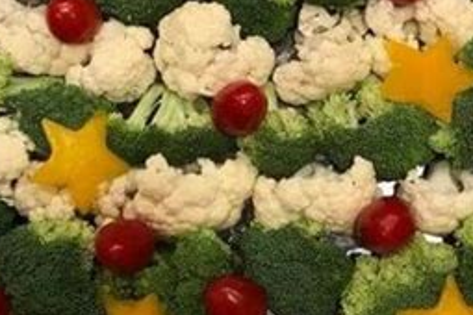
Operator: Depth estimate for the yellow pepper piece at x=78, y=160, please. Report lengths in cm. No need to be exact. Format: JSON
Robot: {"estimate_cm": 84}
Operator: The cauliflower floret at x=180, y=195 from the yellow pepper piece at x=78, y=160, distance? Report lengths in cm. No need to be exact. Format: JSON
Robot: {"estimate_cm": 5}
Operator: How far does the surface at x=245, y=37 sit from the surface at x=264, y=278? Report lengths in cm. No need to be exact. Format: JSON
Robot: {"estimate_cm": 10}
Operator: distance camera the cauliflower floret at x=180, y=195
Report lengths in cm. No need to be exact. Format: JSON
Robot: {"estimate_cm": 83}
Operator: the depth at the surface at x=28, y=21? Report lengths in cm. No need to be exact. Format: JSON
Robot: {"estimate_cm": 86}
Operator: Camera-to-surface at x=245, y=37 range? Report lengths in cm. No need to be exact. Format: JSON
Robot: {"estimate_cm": 85}
